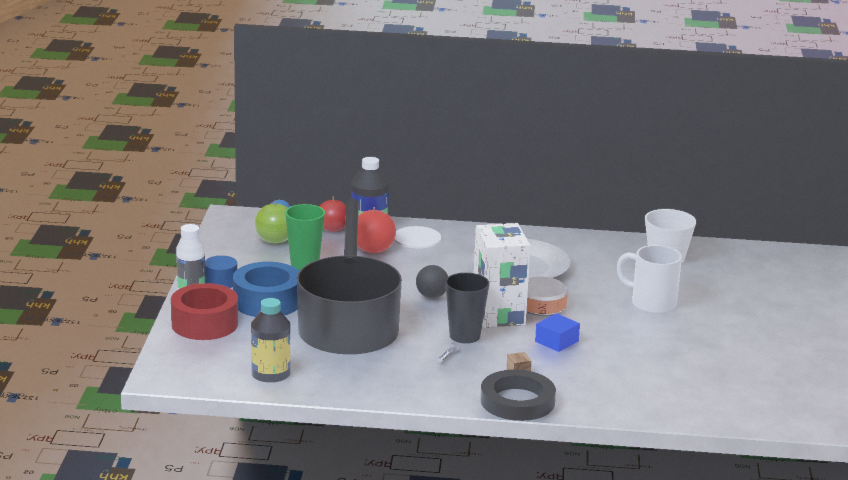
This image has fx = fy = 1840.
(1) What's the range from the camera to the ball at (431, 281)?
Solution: 3.10 m.
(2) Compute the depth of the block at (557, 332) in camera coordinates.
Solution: 2.97 m.
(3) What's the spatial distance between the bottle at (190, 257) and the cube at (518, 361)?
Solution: 0.59 m.
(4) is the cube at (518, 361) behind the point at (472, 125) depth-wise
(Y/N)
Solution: N.
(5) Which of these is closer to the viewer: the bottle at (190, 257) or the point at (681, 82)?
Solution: The bottle at (190, 257).
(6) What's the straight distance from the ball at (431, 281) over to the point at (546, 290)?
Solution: 0.19 m.
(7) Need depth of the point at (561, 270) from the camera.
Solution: 3.21 m.
